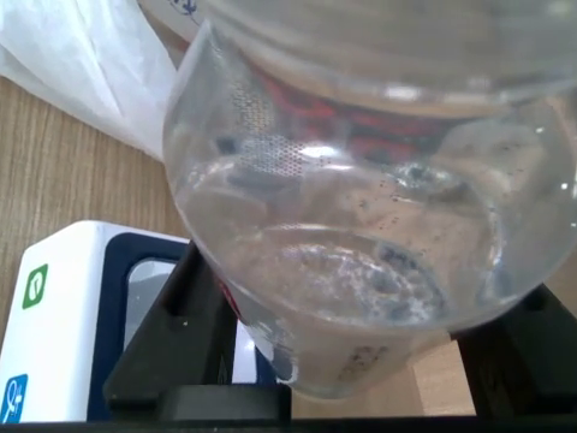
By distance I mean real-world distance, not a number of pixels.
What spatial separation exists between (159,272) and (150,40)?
0.111m

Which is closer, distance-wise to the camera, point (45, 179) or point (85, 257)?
point (85, 257)

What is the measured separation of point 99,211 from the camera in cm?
23.5

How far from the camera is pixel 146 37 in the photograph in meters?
0.189

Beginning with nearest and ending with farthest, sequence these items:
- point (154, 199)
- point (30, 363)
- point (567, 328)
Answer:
point (567, 328), point (30, 363), point (154, 199)

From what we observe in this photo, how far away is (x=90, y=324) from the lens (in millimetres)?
156

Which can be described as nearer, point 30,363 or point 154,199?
point 30,363

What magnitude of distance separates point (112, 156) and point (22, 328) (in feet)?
0.407

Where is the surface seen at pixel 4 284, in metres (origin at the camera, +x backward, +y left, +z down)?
(-0.186, 0.132, 0.032)

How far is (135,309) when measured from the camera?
0.171 metres

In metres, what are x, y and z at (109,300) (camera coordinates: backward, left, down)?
(-0.164, 0.073, 0.034)

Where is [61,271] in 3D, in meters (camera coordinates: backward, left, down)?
(-0.166, 0.094, 0.023)

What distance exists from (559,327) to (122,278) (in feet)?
0.518

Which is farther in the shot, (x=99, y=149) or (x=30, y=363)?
(x=99, y=149)

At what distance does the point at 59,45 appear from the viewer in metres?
0.201

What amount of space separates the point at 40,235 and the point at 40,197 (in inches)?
0.83

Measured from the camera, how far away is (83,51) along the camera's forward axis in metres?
0.198

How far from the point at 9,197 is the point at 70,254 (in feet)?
0.210

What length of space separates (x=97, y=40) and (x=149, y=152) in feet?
0.224

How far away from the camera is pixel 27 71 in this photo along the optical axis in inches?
8.49

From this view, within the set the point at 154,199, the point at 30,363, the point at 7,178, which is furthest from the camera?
the point at 154,199

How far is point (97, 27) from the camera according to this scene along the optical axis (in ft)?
0.620

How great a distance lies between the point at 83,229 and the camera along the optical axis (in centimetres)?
17.1
